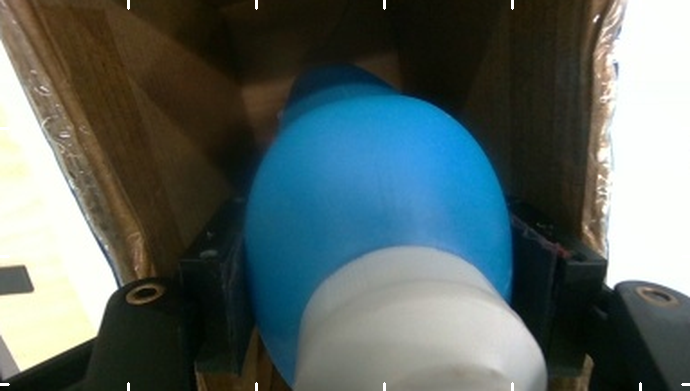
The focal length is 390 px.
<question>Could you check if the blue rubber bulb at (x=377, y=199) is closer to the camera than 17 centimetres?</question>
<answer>Yes</answer>
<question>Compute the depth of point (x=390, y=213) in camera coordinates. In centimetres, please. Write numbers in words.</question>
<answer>Seven centimetres</answer>
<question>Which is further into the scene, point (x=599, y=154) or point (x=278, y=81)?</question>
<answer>Point (x=278, y=81)</answer>
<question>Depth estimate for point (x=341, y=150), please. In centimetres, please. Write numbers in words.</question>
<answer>Eight centimetres</answer>
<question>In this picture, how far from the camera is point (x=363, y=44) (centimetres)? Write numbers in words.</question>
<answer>Twenty-four centimetres</answer>
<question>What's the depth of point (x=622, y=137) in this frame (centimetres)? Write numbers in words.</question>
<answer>Twenty-five centimetres</answer>
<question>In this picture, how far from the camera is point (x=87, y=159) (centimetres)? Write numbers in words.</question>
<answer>Seven centimetres</answer>
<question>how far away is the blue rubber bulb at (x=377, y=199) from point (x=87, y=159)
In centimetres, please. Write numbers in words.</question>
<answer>Five centimetres</answer>
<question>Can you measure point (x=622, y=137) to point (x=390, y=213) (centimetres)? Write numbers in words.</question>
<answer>Twenty-five centimetres</answer>
